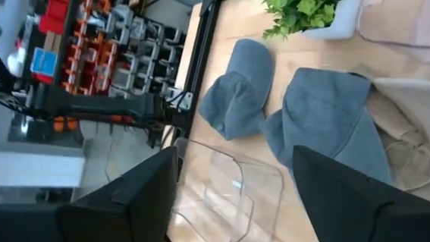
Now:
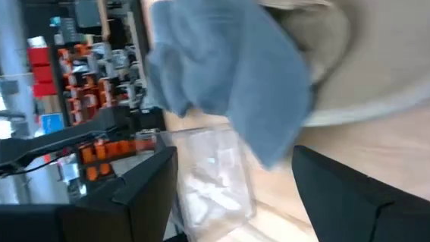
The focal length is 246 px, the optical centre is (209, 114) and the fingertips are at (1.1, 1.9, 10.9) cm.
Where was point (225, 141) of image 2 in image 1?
[266, 179]
